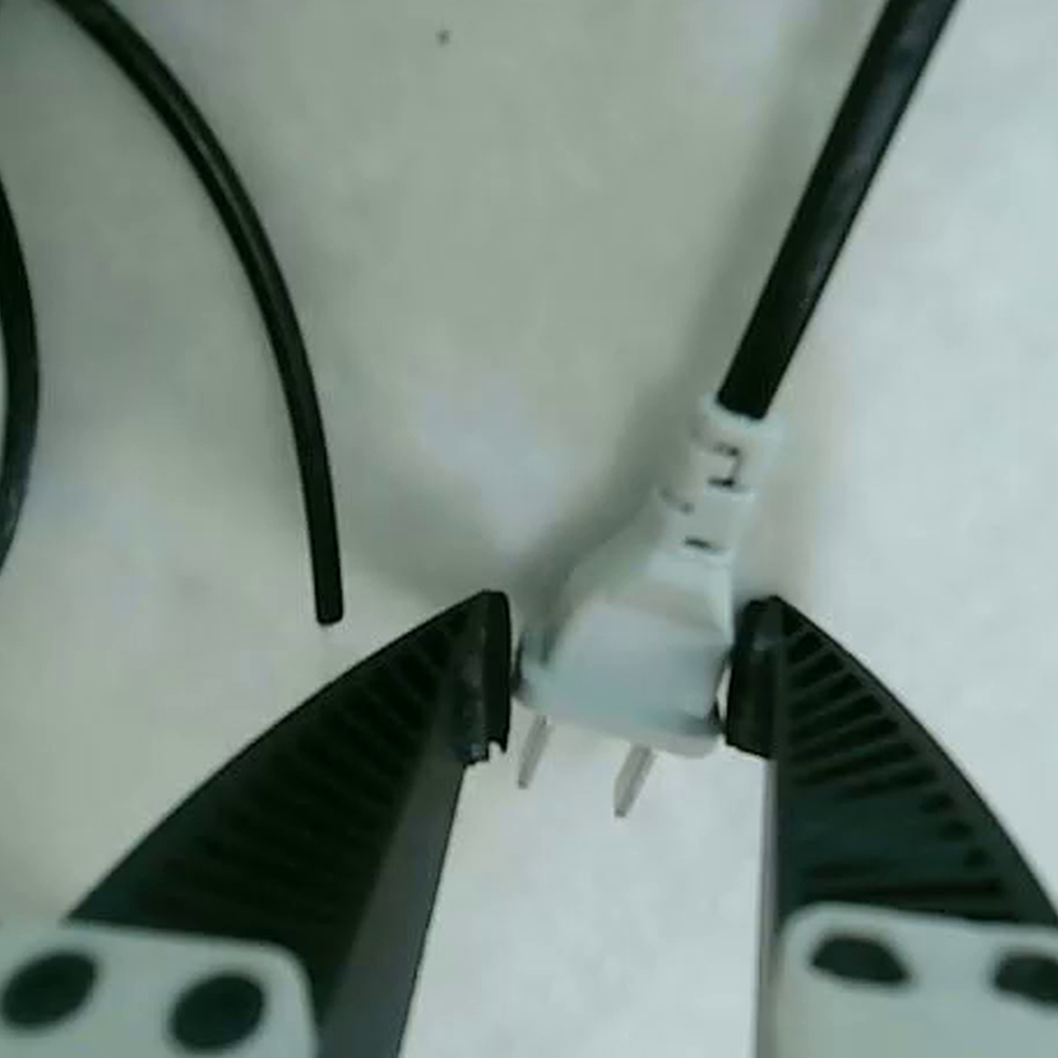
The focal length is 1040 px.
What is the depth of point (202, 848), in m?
0.09
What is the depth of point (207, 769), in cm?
13.8
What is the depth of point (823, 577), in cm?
11.4
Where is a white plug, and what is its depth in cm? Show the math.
Pixel: (630, 654)
Edge pixels: (565, 586), (733, 619)
Size in pixels = sqrt((733 - 565)**2 + (619 - 586)**2) = 171 px
Actual size ~ 1.9 cm
Depth = focal length * actual size / size in pixels = 1040 * 1.9 / 171 = 11.6 cm
